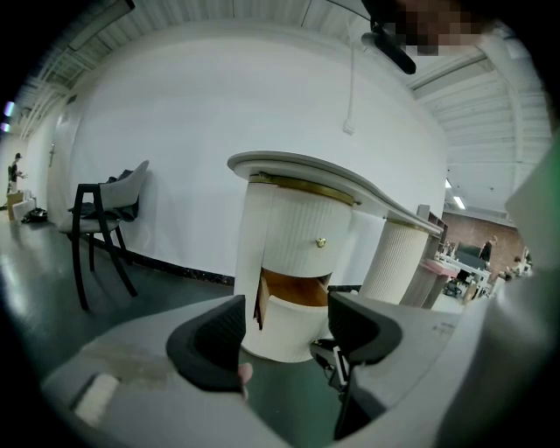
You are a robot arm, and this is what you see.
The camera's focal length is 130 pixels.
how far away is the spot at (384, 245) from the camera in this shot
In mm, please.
665 mm.
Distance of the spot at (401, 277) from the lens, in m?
0.59 m.
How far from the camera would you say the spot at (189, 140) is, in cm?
62 cm.
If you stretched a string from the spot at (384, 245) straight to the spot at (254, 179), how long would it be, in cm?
78 cm.
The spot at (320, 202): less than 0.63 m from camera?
Yep.
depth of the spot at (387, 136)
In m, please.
0.84 m.
